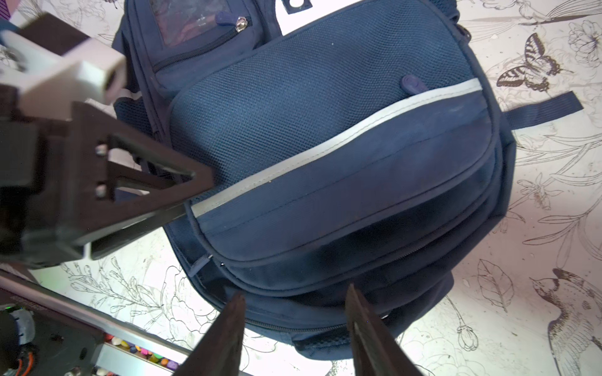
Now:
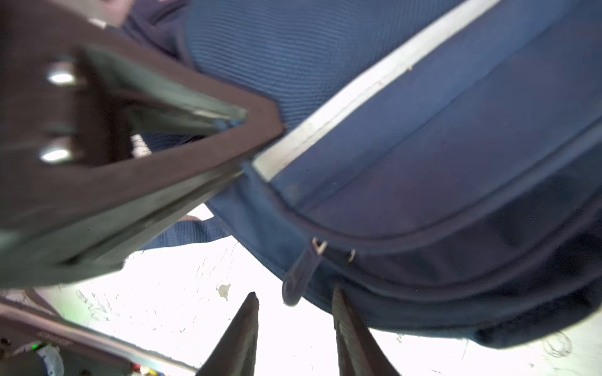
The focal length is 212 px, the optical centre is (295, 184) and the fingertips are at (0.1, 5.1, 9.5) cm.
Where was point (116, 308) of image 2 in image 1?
[97, 280]
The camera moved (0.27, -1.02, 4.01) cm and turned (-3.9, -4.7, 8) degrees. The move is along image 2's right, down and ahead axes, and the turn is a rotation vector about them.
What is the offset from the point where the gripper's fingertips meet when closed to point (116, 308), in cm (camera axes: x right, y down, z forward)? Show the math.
Match in image 1: (97, 280)
Lens distortion: small
Without the rotation = (97, 280) rotated by (3.9, 4.7, -8) degrees = (145, 280)
Parallax in x = 145 − 116 = 29 px
Pixels from centre = 145 − 295 = -150 px
Depth = (focal length × move right − pixels from centre × move ahead) / parallax = (212 × 0.27 − (-150) × 4.01) / 29 = (57.24 − (-601.5)) / 29 = 658.74 / 29 = 22.7 cm
Right of the camera ≈ -19.3 cm
Down from the camera ≈ 12.5 cm
Offset = (right, down, depth) − fingertips = (-19.3, 12.5, 22.7) − (0.1, 5.1, 9.5) = (-19.4, 7.4, 13.2) cm
If I closed now, would that point be between the fingertips? no
